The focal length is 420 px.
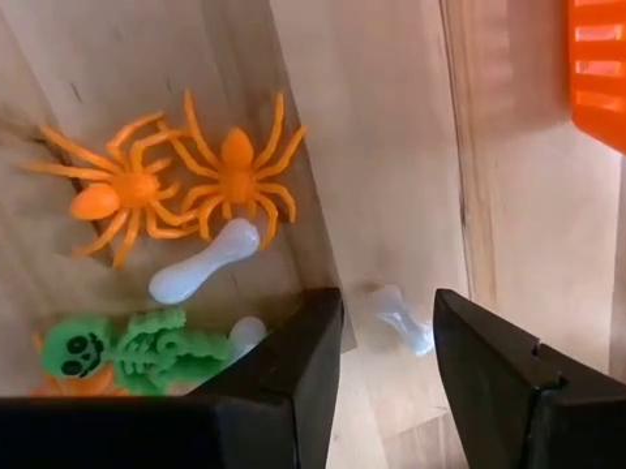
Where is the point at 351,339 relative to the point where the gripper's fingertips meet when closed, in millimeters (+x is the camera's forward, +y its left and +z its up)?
(2, 10, -9)

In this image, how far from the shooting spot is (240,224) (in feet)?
0.30

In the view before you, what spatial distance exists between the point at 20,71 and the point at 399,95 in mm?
69

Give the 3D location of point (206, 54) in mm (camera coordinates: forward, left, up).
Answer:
(80, 19, 33)

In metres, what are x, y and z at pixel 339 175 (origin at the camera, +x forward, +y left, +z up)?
(0.094, -0.006, 0.013)

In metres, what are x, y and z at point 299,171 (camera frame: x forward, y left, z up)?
(0.091, 0.003, 0.014)

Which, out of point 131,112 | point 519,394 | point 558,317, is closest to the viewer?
point 519,394

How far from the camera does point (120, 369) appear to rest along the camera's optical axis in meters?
0.09

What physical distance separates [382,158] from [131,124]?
0.05 meters

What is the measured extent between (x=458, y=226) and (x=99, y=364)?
0.09 m

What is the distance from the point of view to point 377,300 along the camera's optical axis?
10.8 cm

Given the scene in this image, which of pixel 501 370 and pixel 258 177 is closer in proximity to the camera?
pixel 501 370

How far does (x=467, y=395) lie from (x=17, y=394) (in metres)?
0.09

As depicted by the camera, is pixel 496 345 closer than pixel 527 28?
Yes

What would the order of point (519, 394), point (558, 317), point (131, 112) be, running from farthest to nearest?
point (558, 317) > point (131, 112) > point (519, 394)

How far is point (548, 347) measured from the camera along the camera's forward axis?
6.9 cm

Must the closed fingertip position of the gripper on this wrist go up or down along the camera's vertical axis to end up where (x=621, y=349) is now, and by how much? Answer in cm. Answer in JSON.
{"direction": "down", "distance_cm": 2.2}

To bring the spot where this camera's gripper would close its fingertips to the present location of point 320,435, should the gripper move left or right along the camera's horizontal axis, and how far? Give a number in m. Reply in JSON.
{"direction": "left", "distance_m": 0.019}

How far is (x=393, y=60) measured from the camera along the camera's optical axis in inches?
3.44

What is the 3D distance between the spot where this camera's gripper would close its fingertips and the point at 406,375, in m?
0.03

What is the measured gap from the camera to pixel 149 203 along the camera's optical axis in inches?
3.34

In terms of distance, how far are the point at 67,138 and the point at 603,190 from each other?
130 mm

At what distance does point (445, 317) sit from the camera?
9.0cm

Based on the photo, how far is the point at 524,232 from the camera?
111 millimetres

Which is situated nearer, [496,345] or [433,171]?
[496,345]

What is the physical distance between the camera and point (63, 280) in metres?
0.09
